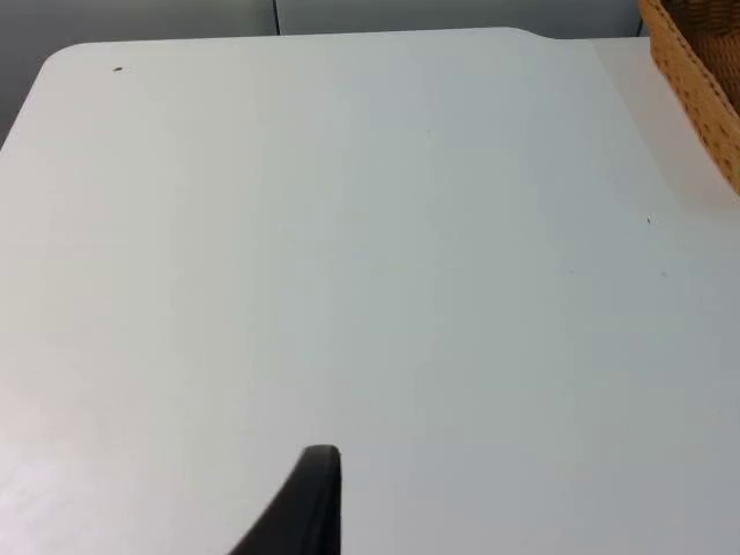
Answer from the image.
Nearer to camera: the spot at pixel (427,207), or the spot at pixel (68,94)? Return JSON.
Answer: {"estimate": "spot at pixel (427,207)"}
Let me know the depth of the spot at pixel (581,41). Measure in cm. Return JSON.
Answer: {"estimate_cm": 73.7}
The spot at pixel (624,212) closer than 90 centimetres to the lens? Return JSON.
Answer: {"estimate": true}
Estimate the real-world distance between the spot at pixel (24,303) and the spot at pixel (624,212). Measure in cm. Return JSON.
Answer: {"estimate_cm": 46.3}
Depth to the spot at pixel (519,333), please. Measure in cm. Return JSON.
Answer: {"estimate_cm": 49.2}
Distance between the spot at pixel (519,333) and the spot at pixel (427,207) please
Measure in cm. Return JSON.
Answer: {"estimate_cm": 14.3}
